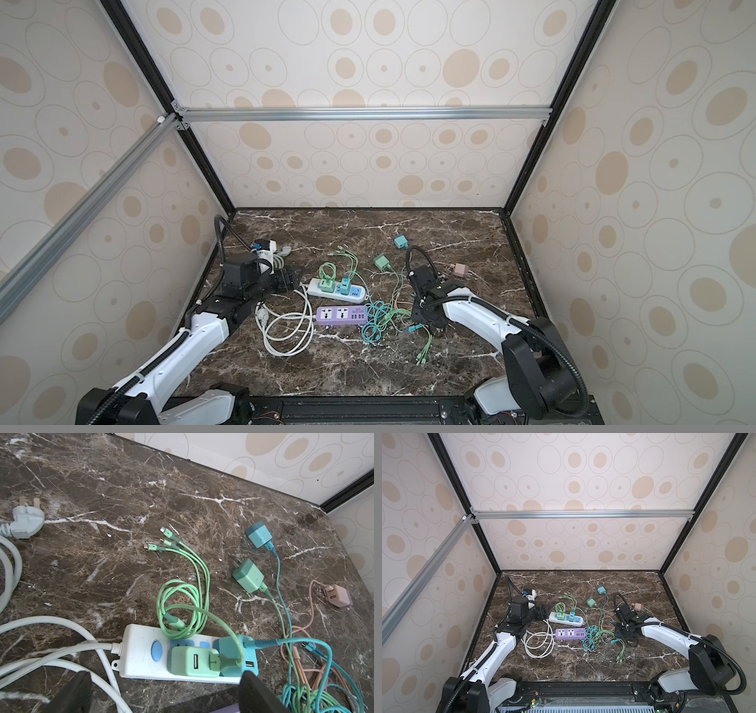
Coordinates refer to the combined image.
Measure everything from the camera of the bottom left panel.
I need the approach-axis distance from the fingertips to the loose teal plug at <259, 534>. I need it in inches. 13.4
The loose teal plug at <259, 534> sits on which side of the fingers, left or right? right
Is the gap between the fingertips and the loose green plug at <248, 575> smaller than 5 in? Return a boolean. False
